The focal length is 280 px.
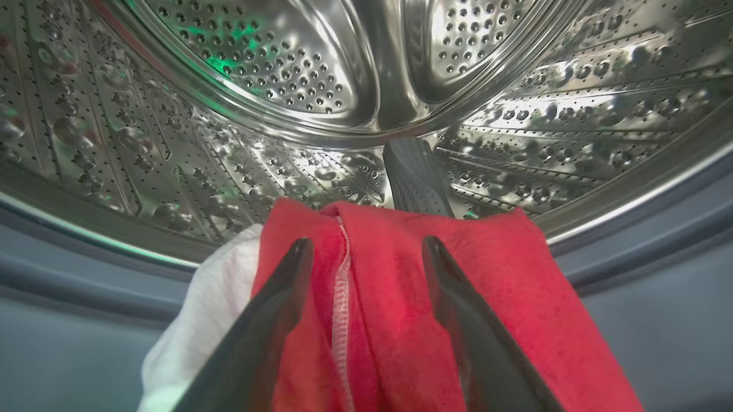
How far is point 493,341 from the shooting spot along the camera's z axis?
64 mm
